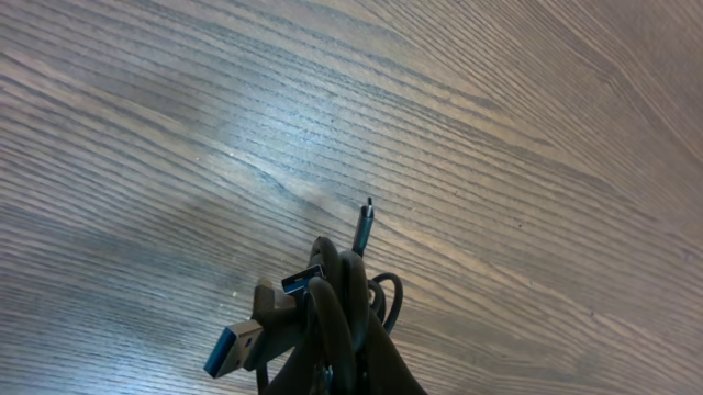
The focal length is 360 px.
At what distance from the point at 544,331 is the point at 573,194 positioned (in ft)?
0.45

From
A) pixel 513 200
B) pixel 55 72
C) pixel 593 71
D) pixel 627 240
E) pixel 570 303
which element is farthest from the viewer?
pixel 627 240

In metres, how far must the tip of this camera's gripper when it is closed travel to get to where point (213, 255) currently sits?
0.15

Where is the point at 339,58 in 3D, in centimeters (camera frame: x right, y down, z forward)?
(-0.8, -9.2, 23.5)

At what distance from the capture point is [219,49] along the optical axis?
0.678ft

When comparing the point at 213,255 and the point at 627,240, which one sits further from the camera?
the point at 627,240

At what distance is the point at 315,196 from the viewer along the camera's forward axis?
0.787 feet

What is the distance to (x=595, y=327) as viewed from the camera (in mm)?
377

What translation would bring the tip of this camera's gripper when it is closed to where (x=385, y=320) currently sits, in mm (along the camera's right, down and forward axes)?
(26, 60, 178)

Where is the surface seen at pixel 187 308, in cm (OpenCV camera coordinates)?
(-10.1, 6.8, 21.7)

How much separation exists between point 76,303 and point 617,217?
1.526 ft

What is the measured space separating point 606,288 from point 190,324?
1.323 ft

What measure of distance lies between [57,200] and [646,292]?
1.808ft

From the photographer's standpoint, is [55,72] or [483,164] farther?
[483,164]

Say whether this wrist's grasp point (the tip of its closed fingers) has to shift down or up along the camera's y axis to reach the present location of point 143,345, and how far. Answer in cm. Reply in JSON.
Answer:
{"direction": "down", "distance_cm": 5.4}

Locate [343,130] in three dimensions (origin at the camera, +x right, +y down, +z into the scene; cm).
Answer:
(-0.6, -4.6, 24.2)

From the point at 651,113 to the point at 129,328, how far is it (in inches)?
19.78

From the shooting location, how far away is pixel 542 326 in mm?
343

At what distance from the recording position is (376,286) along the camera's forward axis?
0.847 ft

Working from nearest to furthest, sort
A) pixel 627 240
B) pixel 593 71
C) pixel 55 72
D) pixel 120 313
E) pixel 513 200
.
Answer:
pixel 55 72 < pixel 120 313 < pixel 513 200 < pixel 593 71 < pixel 627 240

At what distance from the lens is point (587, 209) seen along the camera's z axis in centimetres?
34.9

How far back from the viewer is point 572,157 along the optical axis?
1.091 ft

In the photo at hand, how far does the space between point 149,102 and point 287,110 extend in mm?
77

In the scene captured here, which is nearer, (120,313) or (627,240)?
(120,313)

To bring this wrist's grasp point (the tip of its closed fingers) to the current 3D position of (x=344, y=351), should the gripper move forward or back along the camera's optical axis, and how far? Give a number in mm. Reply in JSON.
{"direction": "back", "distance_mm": 26}

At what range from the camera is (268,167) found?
22.6 centimetres

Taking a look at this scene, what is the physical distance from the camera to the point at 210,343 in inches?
8.84
